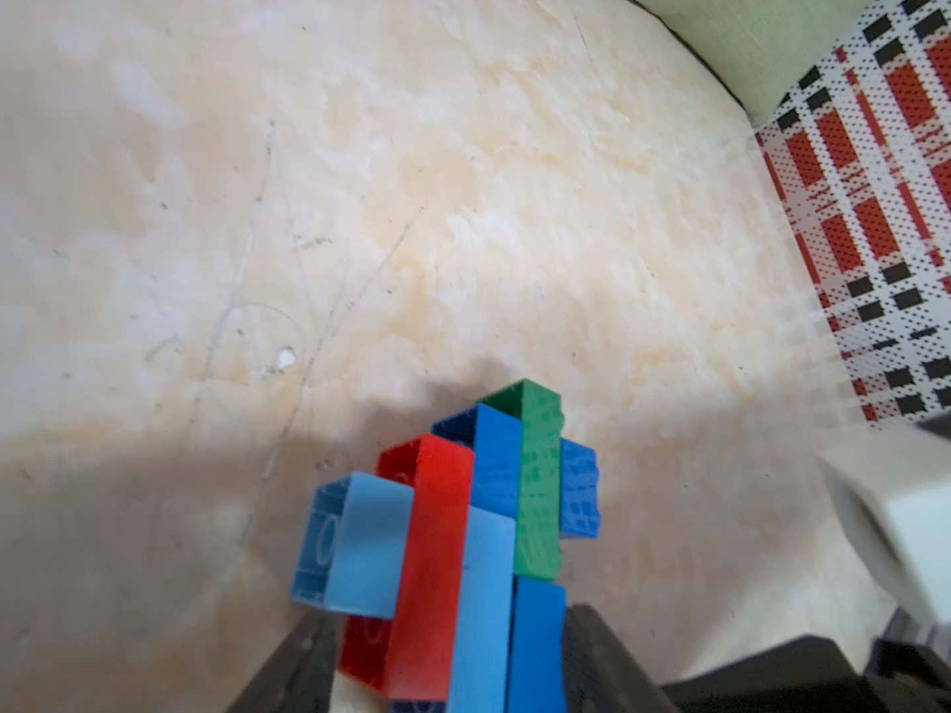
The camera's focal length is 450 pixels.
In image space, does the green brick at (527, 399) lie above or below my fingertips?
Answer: The green brick at (527, 399) appears above the fingertips in the photo.
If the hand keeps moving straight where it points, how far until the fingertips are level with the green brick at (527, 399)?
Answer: 8.2cm forward.
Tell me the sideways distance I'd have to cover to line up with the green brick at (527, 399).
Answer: Roughly 3.0cm right for the green brick at (527, 399).
